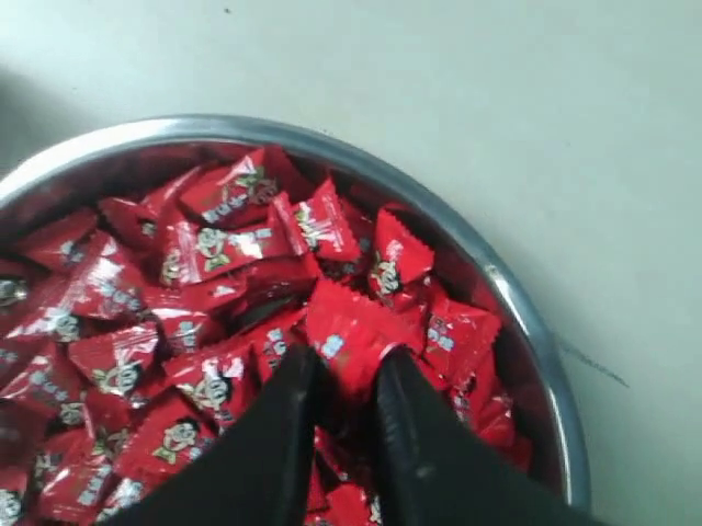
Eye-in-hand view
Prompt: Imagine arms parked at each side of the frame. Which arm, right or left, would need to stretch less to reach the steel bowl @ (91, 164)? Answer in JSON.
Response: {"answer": "left"}

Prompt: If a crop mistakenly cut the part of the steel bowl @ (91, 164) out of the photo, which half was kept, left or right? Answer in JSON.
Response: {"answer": "right"}

